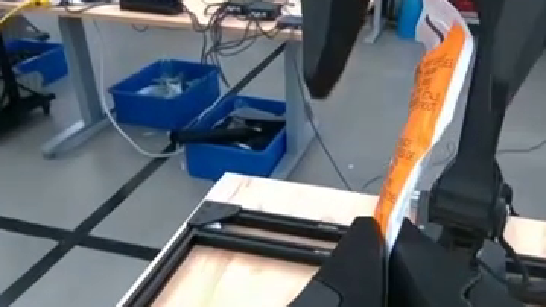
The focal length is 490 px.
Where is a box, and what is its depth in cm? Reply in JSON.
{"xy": [143, 110], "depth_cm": 280.5}
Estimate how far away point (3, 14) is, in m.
2.436
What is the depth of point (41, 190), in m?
2.322
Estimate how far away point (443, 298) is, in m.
0.069
